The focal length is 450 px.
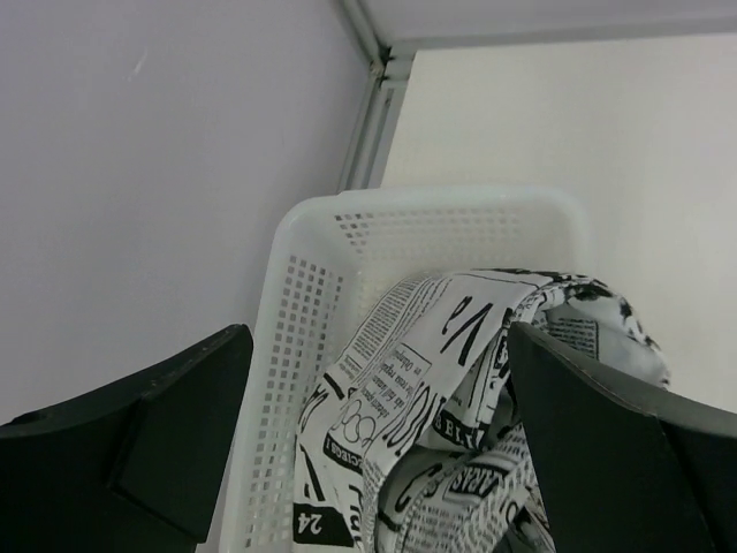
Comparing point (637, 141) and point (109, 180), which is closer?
point (109, 180)

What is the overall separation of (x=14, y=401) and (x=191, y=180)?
203 mm

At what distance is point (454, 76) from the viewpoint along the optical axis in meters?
0.524

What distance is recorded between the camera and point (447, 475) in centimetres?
25.3

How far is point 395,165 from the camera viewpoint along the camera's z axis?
519mm

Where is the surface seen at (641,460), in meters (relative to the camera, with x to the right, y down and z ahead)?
(0.043, 0.030, 0.072)

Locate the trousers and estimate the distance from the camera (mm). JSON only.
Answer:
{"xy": [461, 380], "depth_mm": 256}

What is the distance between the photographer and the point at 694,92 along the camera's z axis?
0.419 m

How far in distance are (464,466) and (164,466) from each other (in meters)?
0.195

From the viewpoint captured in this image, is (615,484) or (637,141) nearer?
(615,484)

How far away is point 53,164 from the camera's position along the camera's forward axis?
28.0 centimetres

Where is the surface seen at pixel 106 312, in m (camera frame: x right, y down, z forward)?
(-0.196, 0.026, 0.327)

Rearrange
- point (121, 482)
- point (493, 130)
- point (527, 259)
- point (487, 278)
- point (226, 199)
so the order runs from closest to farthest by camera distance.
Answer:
point (121, 482) → point (487, 278) → point (527, 259) → point (226, 199) → point (493, 130)

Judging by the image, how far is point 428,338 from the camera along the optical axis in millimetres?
299

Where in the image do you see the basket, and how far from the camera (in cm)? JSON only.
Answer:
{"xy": [334, 230], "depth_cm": 43.2}

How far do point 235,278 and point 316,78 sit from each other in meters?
0.249

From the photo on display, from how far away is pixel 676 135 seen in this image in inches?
16.32

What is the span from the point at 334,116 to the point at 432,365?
39.2 cm

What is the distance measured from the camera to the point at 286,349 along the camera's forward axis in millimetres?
413
